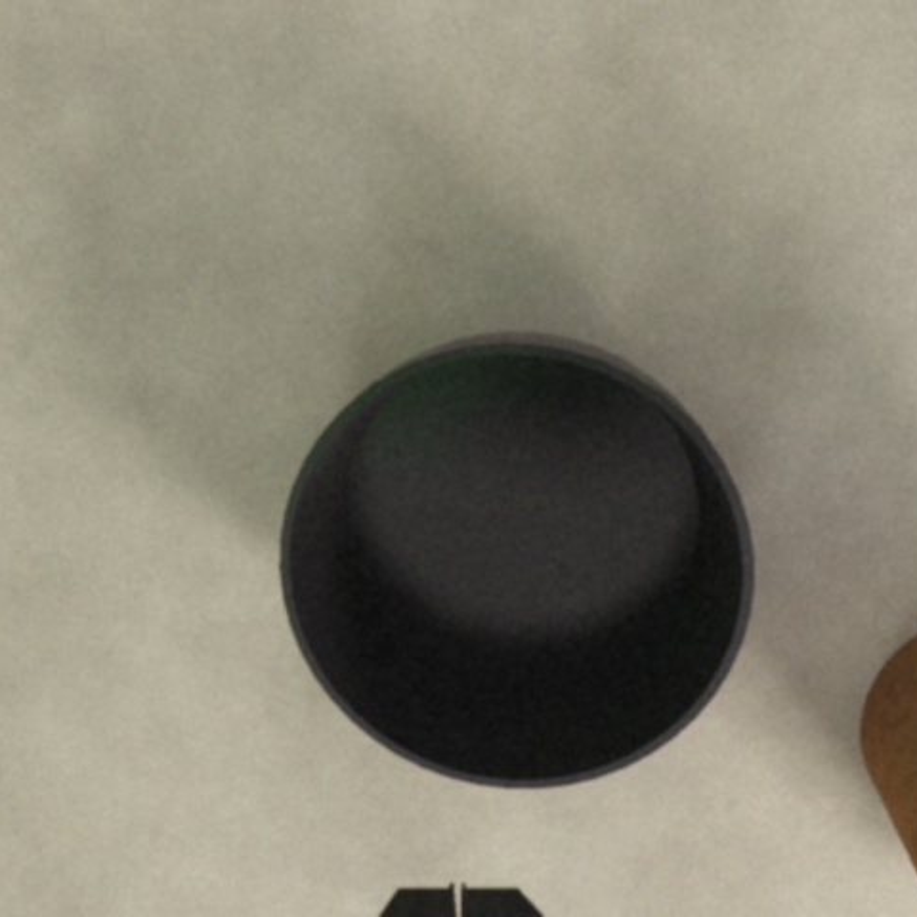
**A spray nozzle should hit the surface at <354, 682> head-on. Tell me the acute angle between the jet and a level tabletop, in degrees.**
1

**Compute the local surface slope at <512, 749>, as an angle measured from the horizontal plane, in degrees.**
88

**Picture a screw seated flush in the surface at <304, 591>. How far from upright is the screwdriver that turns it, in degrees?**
89

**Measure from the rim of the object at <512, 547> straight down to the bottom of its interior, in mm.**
46

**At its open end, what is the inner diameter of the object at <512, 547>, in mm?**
103

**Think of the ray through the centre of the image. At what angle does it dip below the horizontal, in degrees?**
75

